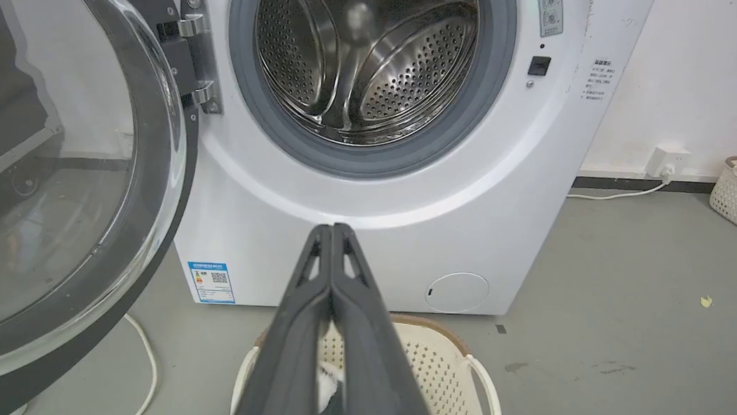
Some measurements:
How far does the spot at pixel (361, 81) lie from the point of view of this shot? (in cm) About 78.3 cm
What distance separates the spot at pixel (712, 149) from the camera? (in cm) About 109.1 cm
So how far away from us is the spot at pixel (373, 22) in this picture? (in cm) About 71.2 cm
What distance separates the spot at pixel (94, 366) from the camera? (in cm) About 53.7 cm
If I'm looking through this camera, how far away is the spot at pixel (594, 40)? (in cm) About 39.2 cm
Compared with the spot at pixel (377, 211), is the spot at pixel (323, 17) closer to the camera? No
